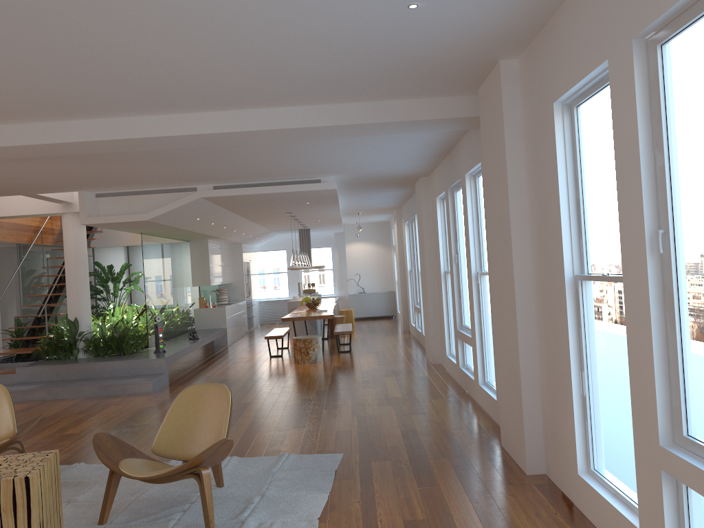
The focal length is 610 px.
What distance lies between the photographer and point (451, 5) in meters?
3.19

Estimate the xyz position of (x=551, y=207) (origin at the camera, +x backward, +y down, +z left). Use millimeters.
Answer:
(-3635, -334, -1191)

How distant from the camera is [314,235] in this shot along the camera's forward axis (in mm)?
18008

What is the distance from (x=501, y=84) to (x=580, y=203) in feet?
3.70

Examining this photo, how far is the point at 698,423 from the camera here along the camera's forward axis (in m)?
2.35

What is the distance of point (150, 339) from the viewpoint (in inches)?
396

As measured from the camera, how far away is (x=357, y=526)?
346 cm

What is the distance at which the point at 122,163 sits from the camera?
21.0ft

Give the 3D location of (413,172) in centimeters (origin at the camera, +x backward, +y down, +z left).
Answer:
(-826, -124, -83)

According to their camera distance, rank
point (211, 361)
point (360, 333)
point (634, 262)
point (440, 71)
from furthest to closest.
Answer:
point (360, 333) → point (211, 361) → point (440, 71) → point (634, 262)

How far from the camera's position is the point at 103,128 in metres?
4.93

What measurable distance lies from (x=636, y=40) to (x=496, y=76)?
1747 mm

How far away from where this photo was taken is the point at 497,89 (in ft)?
13.8

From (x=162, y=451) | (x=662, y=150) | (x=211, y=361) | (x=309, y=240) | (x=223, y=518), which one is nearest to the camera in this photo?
(x=662, y=150)

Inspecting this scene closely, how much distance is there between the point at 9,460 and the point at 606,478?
326 centimetres

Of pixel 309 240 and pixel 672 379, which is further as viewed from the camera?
pixel 309 240

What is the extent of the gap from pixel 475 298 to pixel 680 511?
12.2 feet

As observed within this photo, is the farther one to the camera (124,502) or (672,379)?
(124,502)

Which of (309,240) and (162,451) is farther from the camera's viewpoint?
(309,240)

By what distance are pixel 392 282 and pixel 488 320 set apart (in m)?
11.6

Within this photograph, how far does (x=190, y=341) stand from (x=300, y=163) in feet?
16.0

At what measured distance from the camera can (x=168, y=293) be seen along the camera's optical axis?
1120 cm

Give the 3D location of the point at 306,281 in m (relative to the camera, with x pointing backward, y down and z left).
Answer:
(-18.10, 0.52, 1.34)
